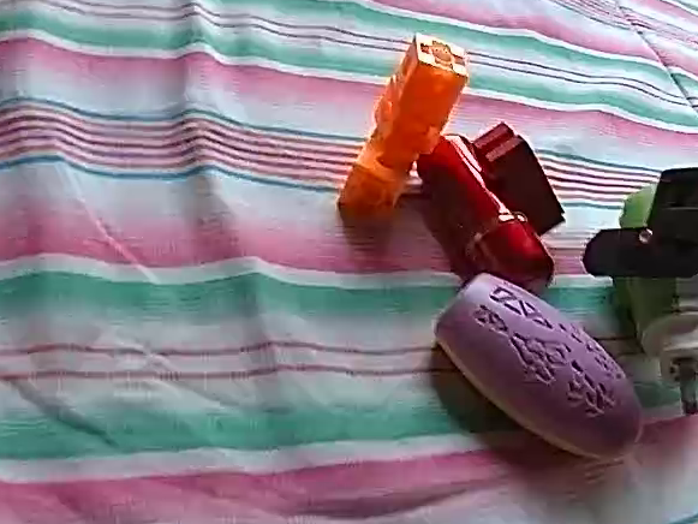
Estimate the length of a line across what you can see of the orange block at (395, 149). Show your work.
Actual span ≈ 7.0 cm
Endpoints: (361, 218), (448, 44)
Span in pixels = √((448 − 361)² + (218 − 44)²) = 195 px
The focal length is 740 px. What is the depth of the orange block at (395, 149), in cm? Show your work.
Depth = focal length × actual span ÷ span in pixels = 740 × 7.0 ÷ 195 = 26.6 cm
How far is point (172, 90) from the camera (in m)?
0.27
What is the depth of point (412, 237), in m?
0.27
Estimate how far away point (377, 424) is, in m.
0.21
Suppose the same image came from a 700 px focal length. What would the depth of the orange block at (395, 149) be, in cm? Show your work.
Depth = focal length × actual span ÷ span in pixels = 700 × 7.0 ÷ 195 = 25.1 cm
